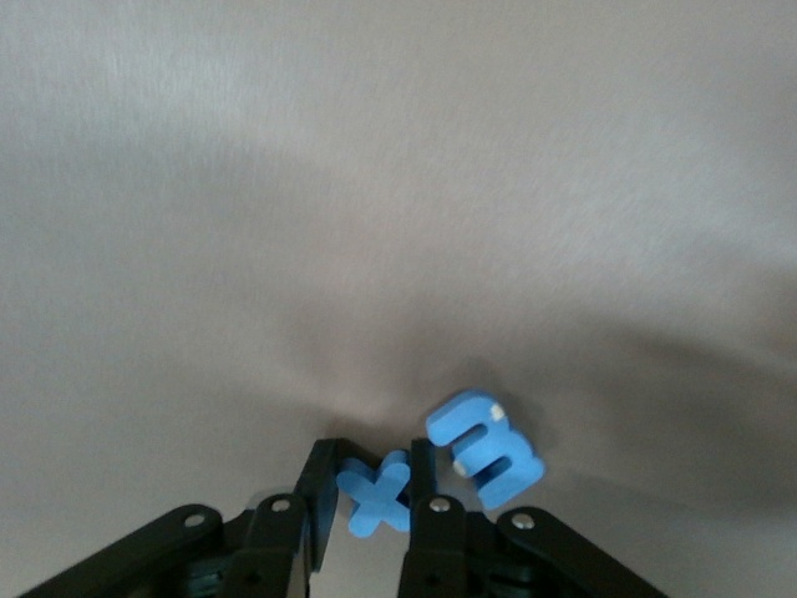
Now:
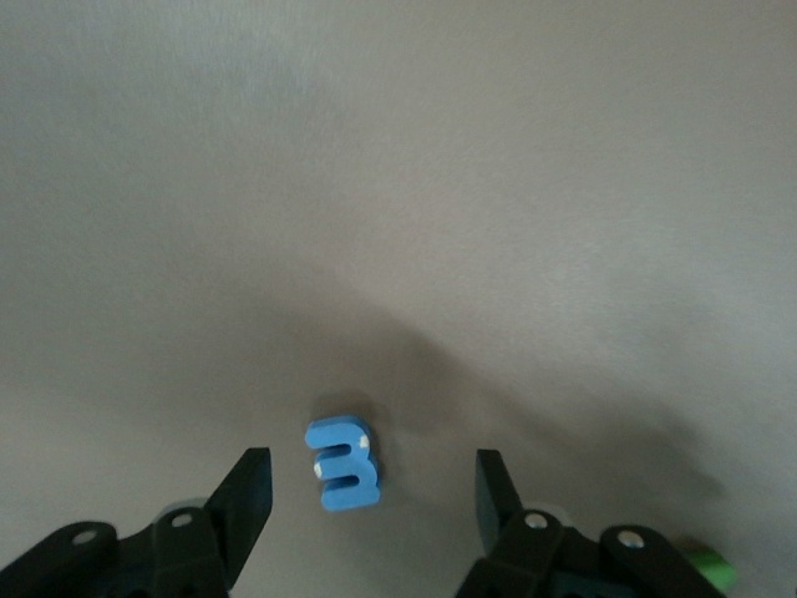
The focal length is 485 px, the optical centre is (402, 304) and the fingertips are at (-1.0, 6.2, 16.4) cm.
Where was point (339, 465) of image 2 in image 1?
[481, 451]
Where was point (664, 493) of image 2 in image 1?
out of view
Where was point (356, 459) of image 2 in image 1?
[497, 436]
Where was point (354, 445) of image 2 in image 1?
[488, 421]
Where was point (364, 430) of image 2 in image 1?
[492, 398]
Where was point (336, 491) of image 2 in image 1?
[491, 483]
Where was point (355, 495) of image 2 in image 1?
[515, 478]
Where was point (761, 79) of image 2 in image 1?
out of view
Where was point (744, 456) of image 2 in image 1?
out of view
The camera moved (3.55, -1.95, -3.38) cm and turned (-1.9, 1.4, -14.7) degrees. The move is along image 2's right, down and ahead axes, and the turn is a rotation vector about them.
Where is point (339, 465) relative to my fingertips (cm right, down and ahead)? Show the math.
In image 1: (481, 451)
Lens distortion: small
With the camera's turn undone = (481, 451) rotated by (1.9, -1.4, 14.7) degrees = (431, 447)
Shift in x = 431 - 339 = 92 px
Pixels from centre = 431 - 402 = 29 px
Depth = (focal length * move right - pixels from centre * move ahead) / shift = (485 * 3.55 - 29 * (-3.38)) / 92 = (1721.75 - (-98.02)) / 92 = 1819.77 / 92 = 19.8 cm
Right of the camera = (x - centre x) * depth / focal length = (339 - 402) * 19.8 / 485 = -2.6 cm
Down from the camera = (y - centre y) * depth / focal length = (465 - 304) * 19.8 / 485 = 6.6 cm
Offset = (right, down, depth) - fingertips = (-2.6, 6.6, 19.8) - (-1.0, 6.2, 16.4) = (-1.6, 0.4, 3.4) cm
If I closed now, would that point be between the fingertips? no
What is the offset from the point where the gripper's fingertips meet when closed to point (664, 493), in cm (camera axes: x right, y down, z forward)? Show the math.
In image 1: out of view, so can't triangulate
Estimated depth ≈ 20.0 cm
Right of the camera = (x - centre x) * depth / focal length = (664 - 402) * 20.0 / 485 = 10.8 cm
Down from the camera = (y - centre y) * depth / focal length = (493 - 304) * 20.0 / 485 = 7.8 cm
Offset = (right, down, depth) - fingertips = (10.8, 7.8, 20.0) - (-1.0, 6.2, 16.4) = (11.8, 1.6, 3.6) cm
If I closed now, would that point be between the fingertips? no
